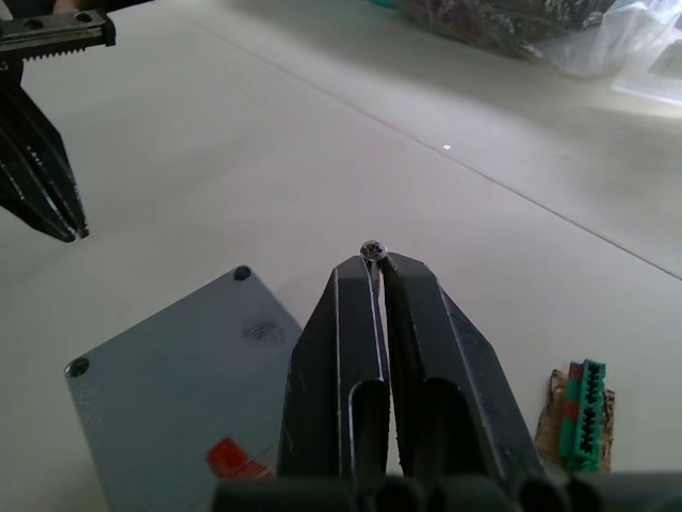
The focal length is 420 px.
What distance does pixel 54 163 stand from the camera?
0.180 m

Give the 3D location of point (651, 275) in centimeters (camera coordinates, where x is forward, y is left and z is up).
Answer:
(22.5, -17.0, -1.2)

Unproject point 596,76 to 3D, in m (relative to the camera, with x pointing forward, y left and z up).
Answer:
(0.371, -0.230, 0.159)

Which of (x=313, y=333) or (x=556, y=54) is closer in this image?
(x=313, y=333)

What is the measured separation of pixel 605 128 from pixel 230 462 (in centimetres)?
35.3

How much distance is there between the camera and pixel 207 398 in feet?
0.436

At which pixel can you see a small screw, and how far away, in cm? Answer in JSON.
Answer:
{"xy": [372, 251], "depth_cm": 9.8}

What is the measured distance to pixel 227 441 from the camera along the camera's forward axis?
0.123 metres

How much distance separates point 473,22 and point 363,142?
0.633ft

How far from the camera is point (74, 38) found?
0.189m

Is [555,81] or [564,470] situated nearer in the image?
[564,470]

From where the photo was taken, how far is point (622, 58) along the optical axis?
0.363 meters

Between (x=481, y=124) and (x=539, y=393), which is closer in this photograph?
(x=539, y=393)

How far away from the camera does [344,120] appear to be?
0.369 m

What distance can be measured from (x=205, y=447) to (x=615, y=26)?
0.427 metres

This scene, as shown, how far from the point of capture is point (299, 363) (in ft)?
0.215

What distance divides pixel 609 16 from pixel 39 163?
16.35 inches

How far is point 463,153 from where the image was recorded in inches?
12.66
